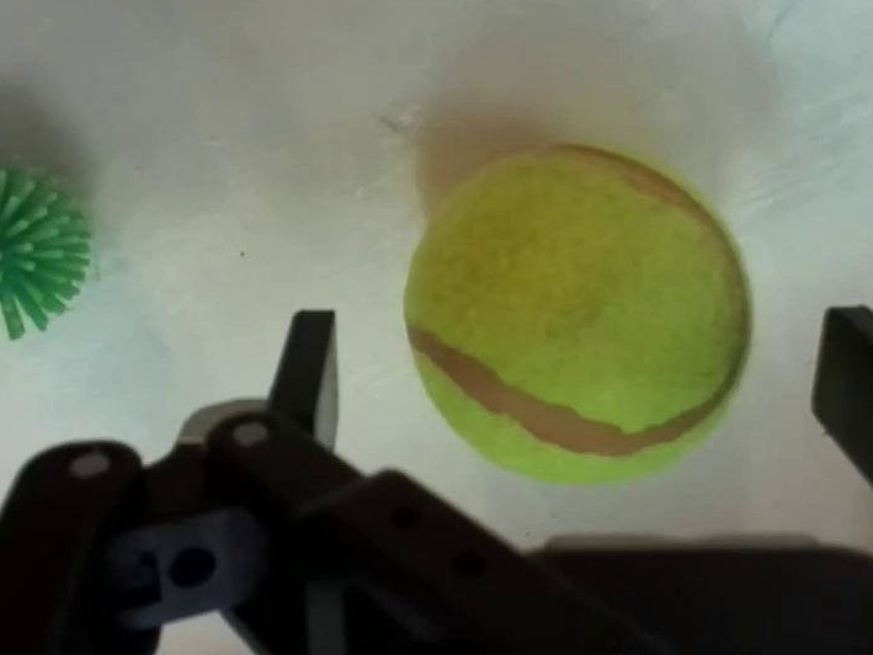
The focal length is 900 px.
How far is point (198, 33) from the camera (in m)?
0.179
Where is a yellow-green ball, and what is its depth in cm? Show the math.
Pixel: (574, 303)
Edges: (423, 240), (730, 393)
Span in the image = √((730 − 423)² + (393 − 240)²) = 343 px
Real span ≈ 5.6 cm
Distance from the camera = focal length × real span / span in the image = 900 × 5.6 / 343 = 14.7 cm
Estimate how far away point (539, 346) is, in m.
0.139
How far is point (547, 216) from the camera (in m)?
0.142
